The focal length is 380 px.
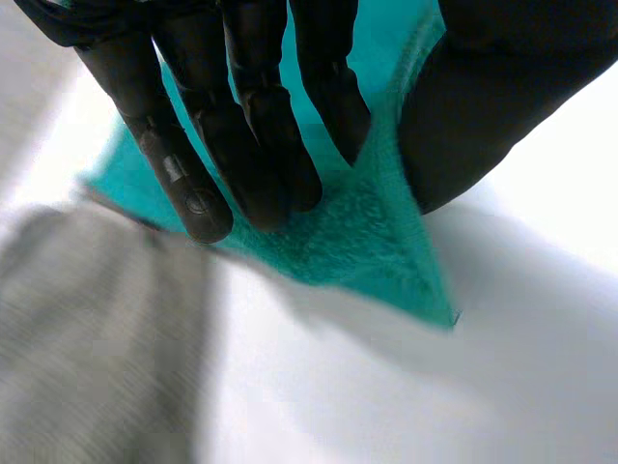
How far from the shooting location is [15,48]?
50.8 cm
